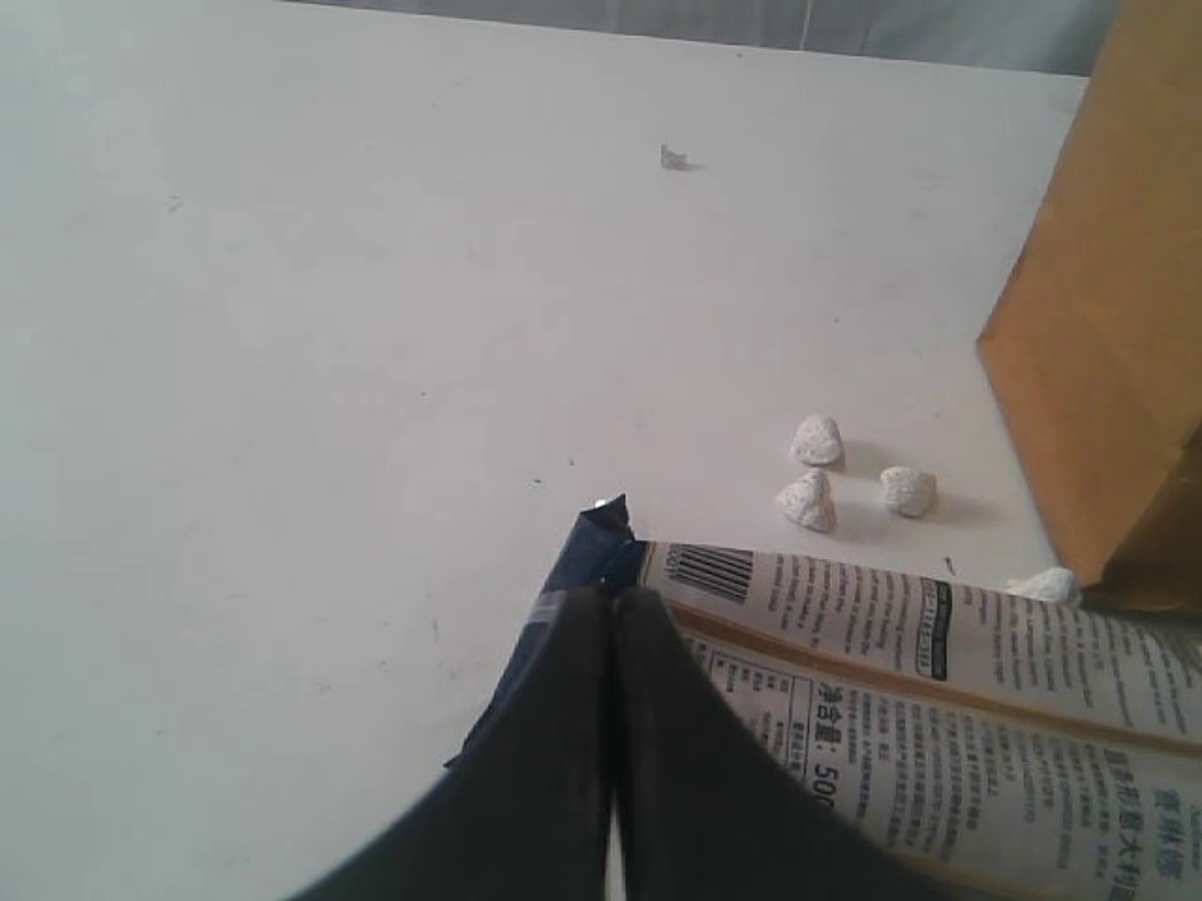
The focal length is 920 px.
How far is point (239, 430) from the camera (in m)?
0.303
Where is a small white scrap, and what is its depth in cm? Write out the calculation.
Position in the image: (911, 488)
Edges: (884, 486), (935, 499)
Size in pixels = √((935 − 884)² + (499 − 486)²) = 53 px
True size ≈ 1.6 cm
Distance = focal length × true size ÷ size in pixels = 920 × 1.6 ÷ 53 = 27.8 cm
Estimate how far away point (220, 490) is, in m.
0.282
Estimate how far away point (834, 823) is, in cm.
6.8
